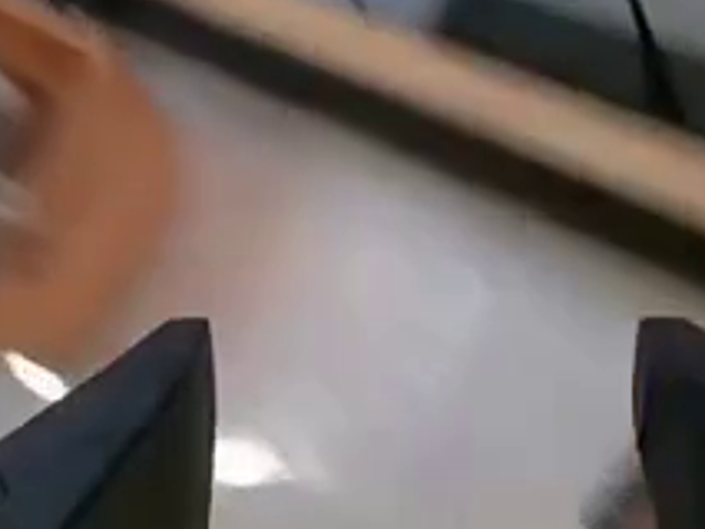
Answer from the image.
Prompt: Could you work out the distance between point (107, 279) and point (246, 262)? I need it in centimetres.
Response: 6.5 cm

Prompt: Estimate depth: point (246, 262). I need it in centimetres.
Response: 41.2 cm

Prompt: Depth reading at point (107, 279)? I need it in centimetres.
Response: 43.8 cm

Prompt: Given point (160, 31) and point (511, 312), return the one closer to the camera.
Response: point (511, 312)

